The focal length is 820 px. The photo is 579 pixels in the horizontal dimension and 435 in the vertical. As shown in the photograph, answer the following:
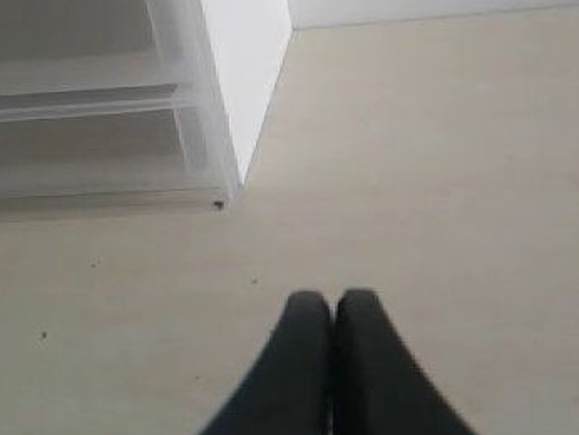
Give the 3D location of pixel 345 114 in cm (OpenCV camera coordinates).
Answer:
(3.8, -7.0, 56.0)

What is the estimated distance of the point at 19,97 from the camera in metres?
0.485

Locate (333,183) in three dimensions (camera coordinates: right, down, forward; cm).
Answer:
(2.7, -2.1, 49.6)

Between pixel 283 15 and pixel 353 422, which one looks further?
pixel 283 15

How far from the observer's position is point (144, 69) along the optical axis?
1.520 feet

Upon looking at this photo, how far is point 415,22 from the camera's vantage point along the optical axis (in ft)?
2.173

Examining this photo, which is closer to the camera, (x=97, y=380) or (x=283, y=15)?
(x=97, y=380)

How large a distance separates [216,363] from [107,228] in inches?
5.59

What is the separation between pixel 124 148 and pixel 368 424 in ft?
1.419

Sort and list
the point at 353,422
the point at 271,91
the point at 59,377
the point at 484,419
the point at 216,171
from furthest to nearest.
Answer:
the point at 271,91 → the point at 216,171 → the point at 59,377 → the point at 484,419 → the point at 353,422

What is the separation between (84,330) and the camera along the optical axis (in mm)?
431

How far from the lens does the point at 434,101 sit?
553 mm

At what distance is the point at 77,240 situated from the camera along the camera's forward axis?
1.624ft

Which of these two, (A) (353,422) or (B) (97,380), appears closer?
(A) (353,422)

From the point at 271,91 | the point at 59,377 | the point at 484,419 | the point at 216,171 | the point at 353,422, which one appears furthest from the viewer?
the point at 271,91

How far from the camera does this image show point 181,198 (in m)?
0.510

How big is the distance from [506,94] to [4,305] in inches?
13.18

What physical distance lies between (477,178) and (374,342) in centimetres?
38.7

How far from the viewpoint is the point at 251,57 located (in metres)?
0.544

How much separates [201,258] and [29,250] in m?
0.109

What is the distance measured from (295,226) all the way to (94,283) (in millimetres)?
112

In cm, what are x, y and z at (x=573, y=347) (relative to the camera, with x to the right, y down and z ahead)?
(12.4, 5.6, 36.3)

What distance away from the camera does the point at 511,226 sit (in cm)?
43.4
